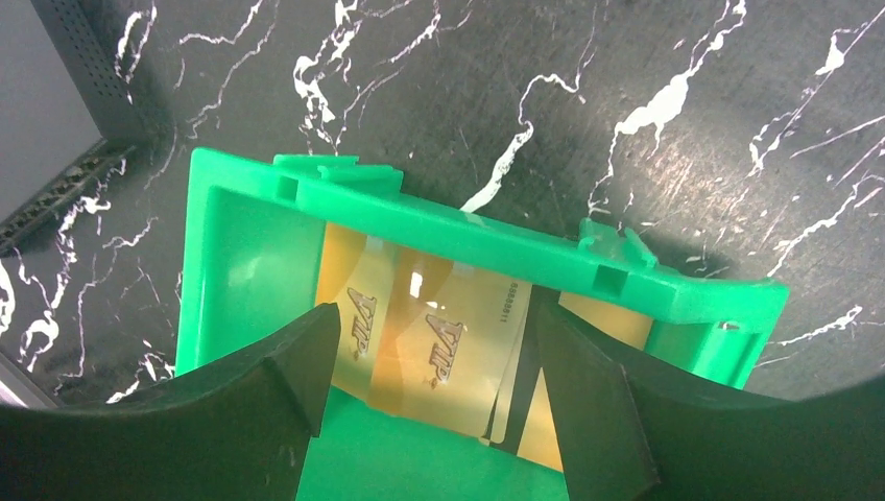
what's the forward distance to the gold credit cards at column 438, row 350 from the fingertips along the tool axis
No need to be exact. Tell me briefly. 11 mm ahead.
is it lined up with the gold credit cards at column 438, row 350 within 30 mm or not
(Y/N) N
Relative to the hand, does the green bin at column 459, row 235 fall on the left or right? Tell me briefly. The answer is right.
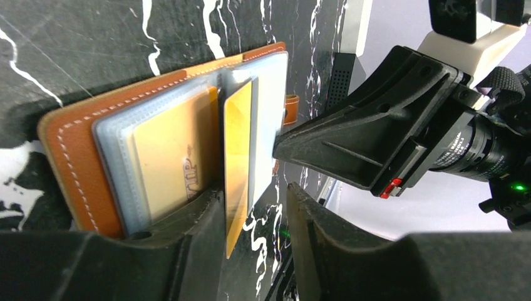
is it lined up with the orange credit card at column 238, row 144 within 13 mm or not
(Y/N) N
